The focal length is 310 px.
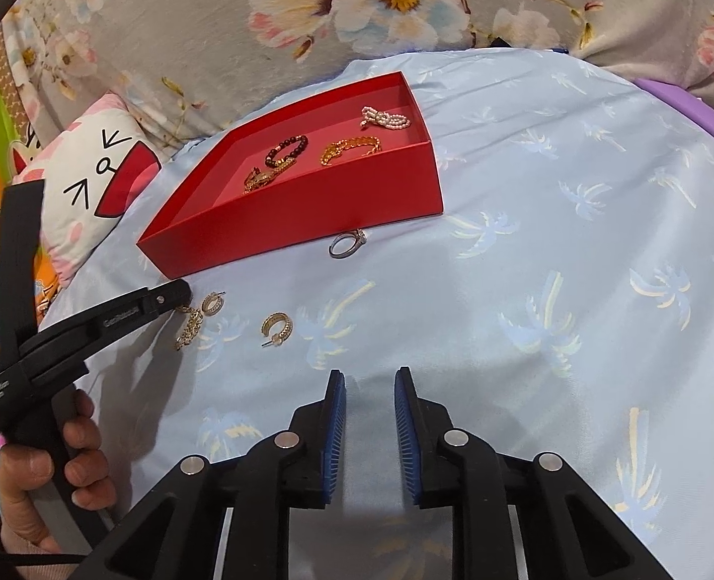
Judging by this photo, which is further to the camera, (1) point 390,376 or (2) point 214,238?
(2) point 214,238

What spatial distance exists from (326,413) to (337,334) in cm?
6.5

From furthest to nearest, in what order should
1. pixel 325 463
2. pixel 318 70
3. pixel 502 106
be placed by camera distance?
pixel 318 70, pixel 502 106, pixel 325 463

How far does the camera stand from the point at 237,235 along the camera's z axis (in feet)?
0.683

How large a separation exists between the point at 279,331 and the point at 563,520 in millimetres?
156

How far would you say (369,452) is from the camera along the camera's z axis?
0.111 m

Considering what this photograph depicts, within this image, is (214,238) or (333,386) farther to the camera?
(214,238)

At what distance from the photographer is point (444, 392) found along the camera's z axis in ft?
0.386

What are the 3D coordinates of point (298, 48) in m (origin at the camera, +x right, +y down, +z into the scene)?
(-0.113, -0.447, 0.440)

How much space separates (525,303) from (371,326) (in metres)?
0.075

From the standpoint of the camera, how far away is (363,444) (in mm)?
114

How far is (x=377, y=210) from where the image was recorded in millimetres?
189

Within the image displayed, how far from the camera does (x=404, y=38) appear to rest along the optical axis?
0.415 meters

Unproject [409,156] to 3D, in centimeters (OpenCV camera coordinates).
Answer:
(2.9, -7.4, 15.9)

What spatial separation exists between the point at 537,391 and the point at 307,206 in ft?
0.531

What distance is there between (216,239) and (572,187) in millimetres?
257

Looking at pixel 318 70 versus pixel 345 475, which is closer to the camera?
pixel 345 475

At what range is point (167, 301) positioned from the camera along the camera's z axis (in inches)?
7.35

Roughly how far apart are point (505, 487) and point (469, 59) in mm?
505

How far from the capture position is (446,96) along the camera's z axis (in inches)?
12.76

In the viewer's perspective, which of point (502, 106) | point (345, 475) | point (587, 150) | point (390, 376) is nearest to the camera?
point (345, 475)

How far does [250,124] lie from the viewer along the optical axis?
14.28 inches

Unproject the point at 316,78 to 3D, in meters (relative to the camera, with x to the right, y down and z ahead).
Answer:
(-0.082, -0.411, 0.500)
